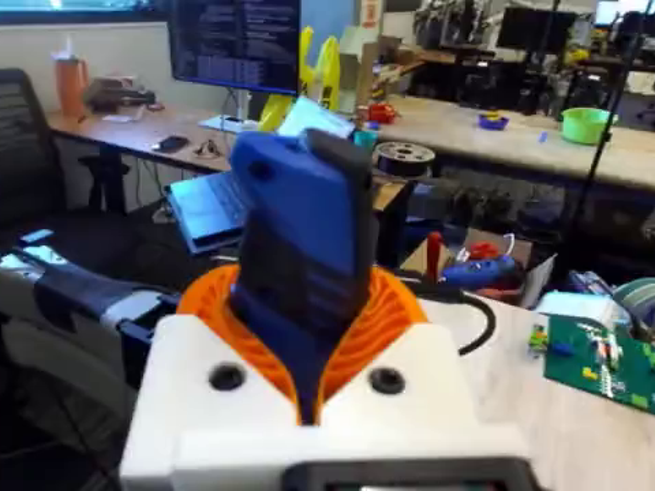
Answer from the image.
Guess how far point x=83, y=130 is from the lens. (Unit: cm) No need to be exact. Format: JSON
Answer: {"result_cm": 190}
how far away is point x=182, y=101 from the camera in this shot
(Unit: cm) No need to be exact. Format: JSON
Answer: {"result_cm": 297}
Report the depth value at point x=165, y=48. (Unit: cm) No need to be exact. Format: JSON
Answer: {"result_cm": 278}
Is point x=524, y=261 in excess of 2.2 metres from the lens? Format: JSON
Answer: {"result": false}
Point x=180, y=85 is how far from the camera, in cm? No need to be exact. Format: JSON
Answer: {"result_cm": 294}
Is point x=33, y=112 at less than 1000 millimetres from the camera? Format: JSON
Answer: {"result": false}
